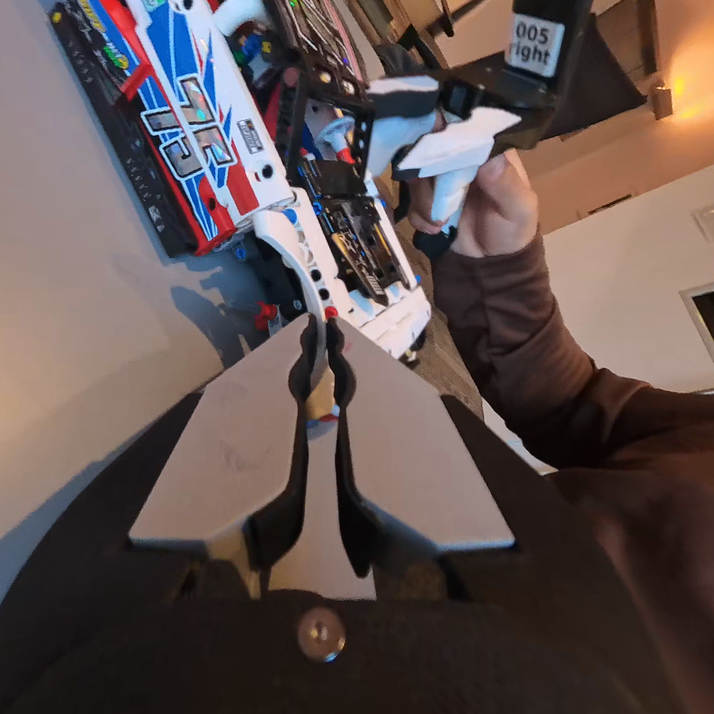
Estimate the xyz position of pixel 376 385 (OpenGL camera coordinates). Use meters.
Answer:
(0.004, -0.007, -0.099)

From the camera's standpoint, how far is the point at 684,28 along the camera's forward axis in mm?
4845

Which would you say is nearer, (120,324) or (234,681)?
(234,681)

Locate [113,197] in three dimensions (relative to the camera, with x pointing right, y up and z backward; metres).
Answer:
(-0.091, 0.059, -0.140)

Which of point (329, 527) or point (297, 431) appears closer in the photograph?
point (297, 431)

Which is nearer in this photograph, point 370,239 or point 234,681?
point 234,681

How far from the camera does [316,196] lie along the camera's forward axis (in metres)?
0.17

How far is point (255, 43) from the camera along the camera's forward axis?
143 millimetres

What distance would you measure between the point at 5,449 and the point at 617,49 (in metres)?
7.25

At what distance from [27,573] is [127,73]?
16.0 centimetres

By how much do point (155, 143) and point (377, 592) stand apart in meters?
0.21

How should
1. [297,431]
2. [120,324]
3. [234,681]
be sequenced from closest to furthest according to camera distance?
[234,681], [297,431], [120,324]

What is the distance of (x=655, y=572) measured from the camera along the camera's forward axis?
0.25 m

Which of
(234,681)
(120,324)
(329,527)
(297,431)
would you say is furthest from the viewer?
(329,527)

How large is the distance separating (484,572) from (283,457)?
0.04m

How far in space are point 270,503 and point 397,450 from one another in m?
0.03

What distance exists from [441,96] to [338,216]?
176 mm

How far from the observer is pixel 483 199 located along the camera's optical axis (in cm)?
31.5

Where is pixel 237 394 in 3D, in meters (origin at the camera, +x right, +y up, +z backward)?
(-0.029, -0.009, -0.093)

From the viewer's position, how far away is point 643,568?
257mm

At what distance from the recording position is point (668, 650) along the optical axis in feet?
0.74

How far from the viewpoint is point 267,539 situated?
0.07 metres

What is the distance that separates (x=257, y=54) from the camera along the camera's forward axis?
0.15m
